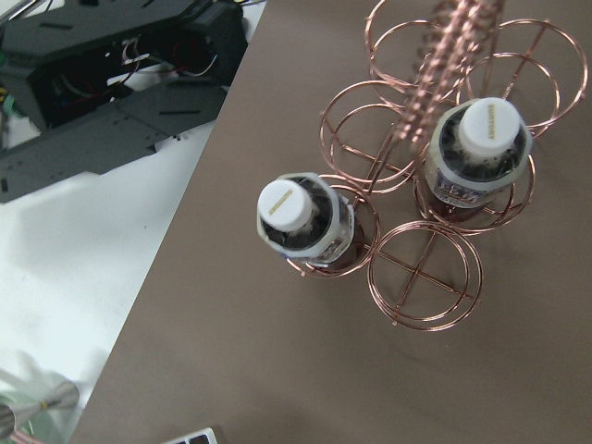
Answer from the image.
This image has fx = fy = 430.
The basket at (426, 272) is how far from the camera in millimeters? 474
The point at (477, 133) is how far from the camera in millimeters? 279
The point at (247, 28) is how far from the camera in millimeters? 670
The point at (269, 48) is how far from the camera in millimeters? 548
The point at (580, 417) is how far from the camera in millimeters? 432
The point at (303, 88) is how far from the camera in millimeters? 532
what's the real distance the basket at (426, 272) to the point at (303, 88)
(in millimeters) 265
How far back from the lens is the point at (459, 305) in millimeters? 464
